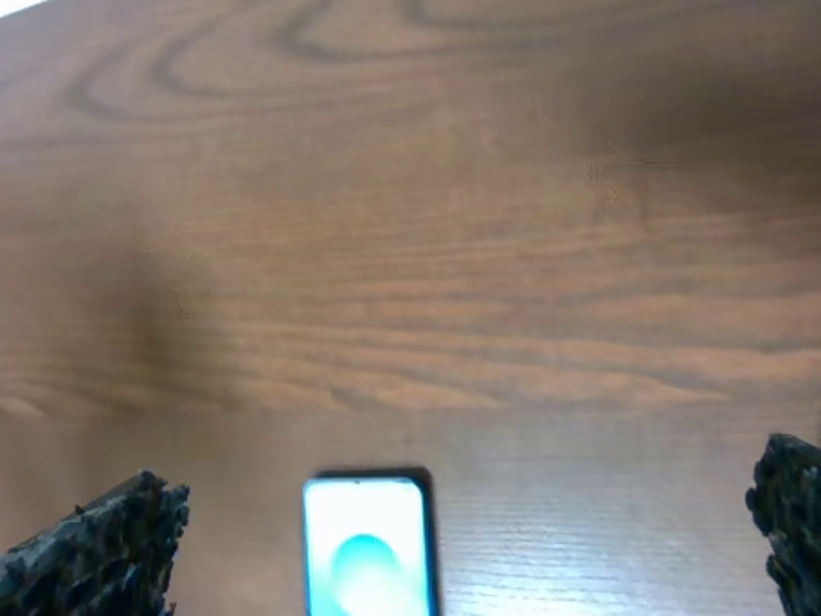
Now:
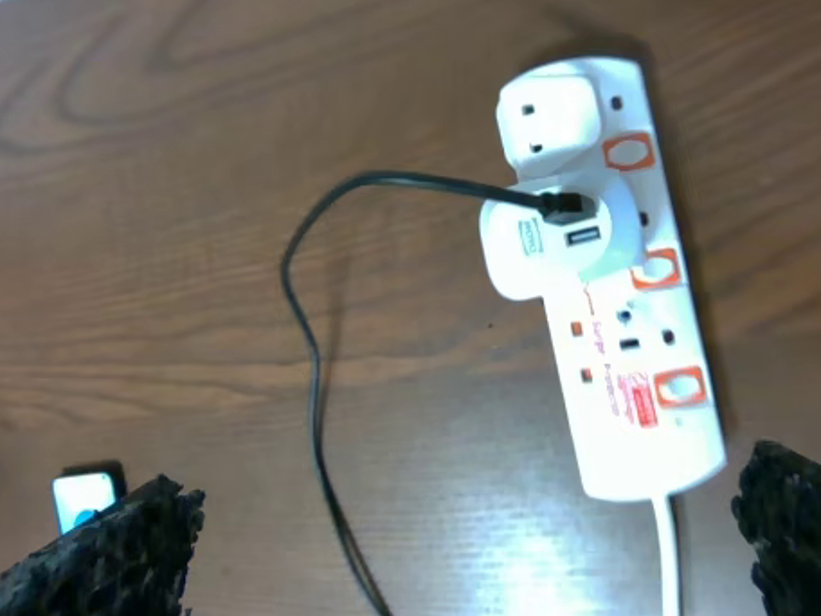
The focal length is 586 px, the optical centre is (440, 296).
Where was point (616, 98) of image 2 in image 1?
out of view
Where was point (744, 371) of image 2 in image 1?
out of view
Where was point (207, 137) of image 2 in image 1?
[660, 50]
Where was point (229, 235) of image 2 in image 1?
[683, 172]
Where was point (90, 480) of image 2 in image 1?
[380, 489]
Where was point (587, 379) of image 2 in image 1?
out of view
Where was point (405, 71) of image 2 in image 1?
out of view
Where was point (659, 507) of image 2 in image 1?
out of view
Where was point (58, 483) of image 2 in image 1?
[313, 489]
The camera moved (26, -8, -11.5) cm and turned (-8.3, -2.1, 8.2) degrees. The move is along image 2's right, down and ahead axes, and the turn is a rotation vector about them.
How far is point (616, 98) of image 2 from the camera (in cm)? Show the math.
Match in image 1: out of view, so can't triangulate
Depth ~ 26.6 cm
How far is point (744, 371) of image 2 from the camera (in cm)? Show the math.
Match in image 1: out of view, so can't triangulate
Depth ~ 27.4 cm
